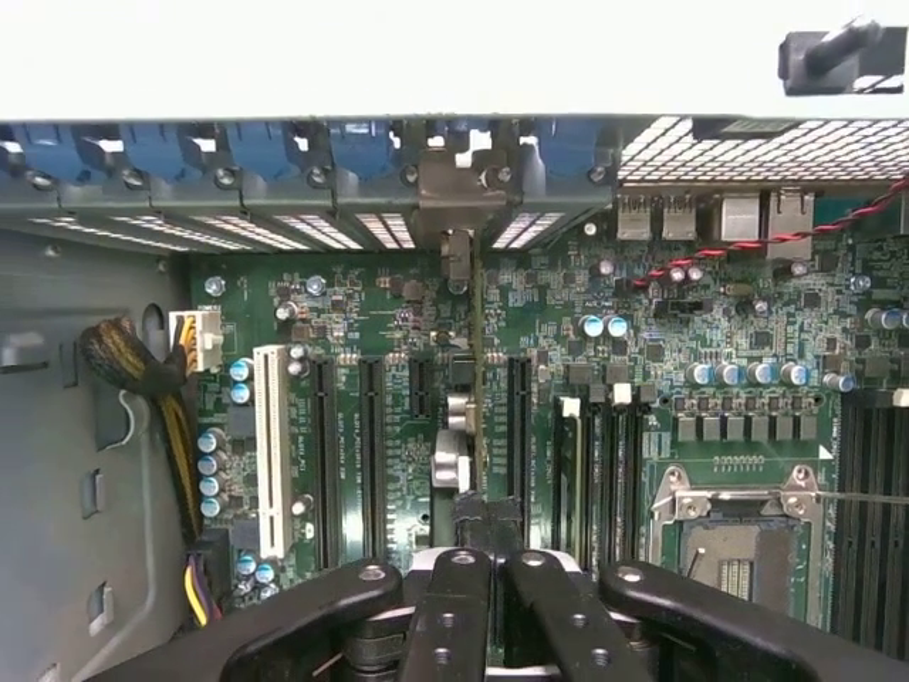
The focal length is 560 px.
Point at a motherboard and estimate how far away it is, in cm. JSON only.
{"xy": [658, 418], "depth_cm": 23.8}
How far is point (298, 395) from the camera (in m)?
0.235
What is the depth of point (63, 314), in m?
0.164
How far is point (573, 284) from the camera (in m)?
0.233
